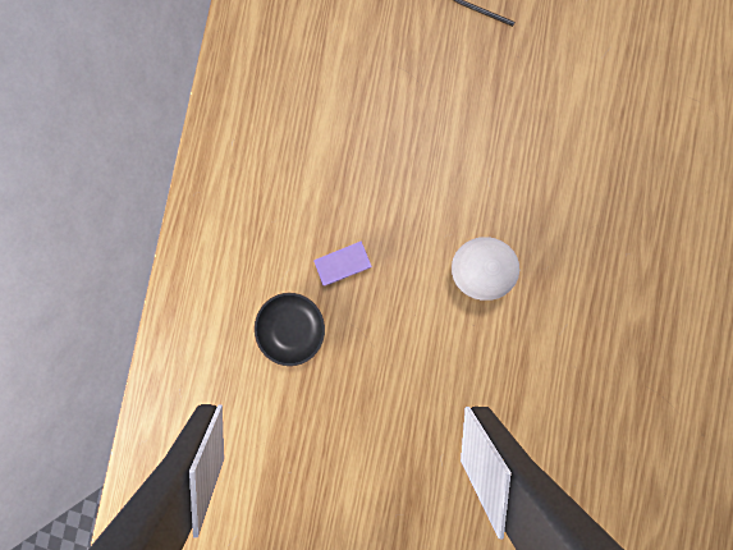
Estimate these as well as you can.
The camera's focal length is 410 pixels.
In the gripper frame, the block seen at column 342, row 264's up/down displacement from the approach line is 0.1 cm up.
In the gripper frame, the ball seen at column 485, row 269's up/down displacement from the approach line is 1.1 cm up.
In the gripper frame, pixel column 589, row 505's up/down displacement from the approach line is 22.0 cm down.
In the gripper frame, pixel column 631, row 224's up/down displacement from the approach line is 4.6 cm up.
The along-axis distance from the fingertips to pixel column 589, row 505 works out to 19.8 cm.
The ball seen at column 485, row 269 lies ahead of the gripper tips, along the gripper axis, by 21.9 cm.
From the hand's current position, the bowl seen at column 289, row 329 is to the left.
